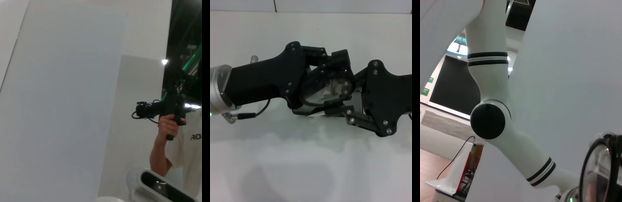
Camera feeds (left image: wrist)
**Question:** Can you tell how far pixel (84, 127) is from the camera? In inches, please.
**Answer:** 33.8 inches

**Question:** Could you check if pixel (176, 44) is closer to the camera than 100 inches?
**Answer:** no

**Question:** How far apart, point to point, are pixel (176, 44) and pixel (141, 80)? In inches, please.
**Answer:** 191.8 inches

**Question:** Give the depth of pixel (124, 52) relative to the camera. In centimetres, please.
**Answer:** 228.8 centimetres

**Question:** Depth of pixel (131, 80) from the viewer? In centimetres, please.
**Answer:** 209.3 centimetres

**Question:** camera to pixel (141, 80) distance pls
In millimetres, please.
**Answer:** 2107 millimetres

